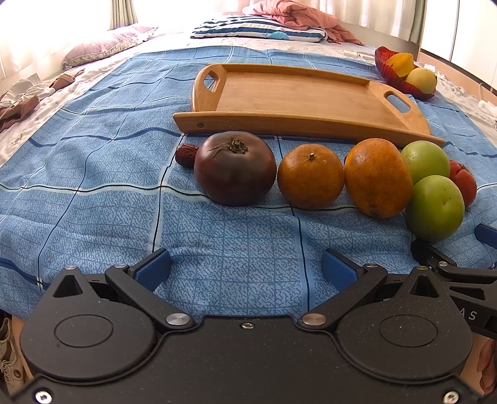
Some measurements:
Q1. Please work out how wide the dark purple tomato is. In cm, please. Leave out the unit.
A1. 6.2

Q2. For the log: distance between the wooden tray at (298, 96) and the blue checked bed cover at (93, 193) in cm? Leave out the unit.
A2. 30.9

